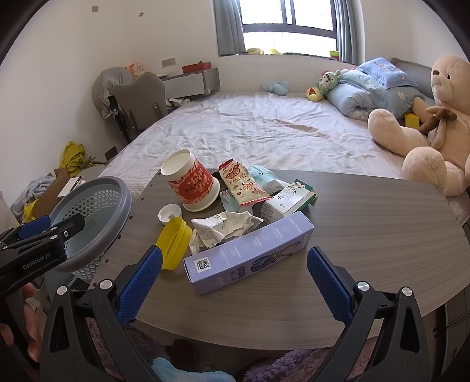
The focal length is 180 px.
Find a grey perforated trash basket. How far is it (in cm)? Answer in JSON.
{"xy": [103, 199], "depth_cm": 40.2}
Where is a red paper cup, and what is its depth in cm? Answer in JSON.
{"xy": [188, 178], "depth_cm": 24.6}
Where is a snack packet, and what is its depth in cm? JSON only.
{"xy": [245, 190], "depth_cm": 24.3}
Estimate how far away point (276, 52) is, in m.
1.61
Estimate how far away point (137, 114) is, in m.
1.23
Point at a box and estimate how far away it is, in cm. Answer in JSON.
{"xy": [231, 261], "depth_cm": 17.7}
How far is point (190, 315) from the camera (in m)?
0.17
